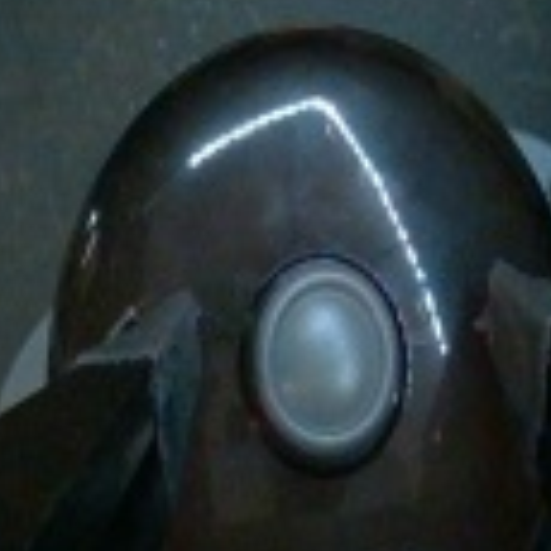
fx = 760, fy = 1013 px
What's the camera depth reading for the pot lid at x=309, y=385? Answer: 5.3 inches
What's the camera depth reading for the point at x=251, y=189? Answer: 5.7 inches
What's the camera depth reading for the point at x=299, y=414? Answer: 5.3 inches
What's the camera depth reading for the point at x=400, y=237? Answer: 5.6 inches
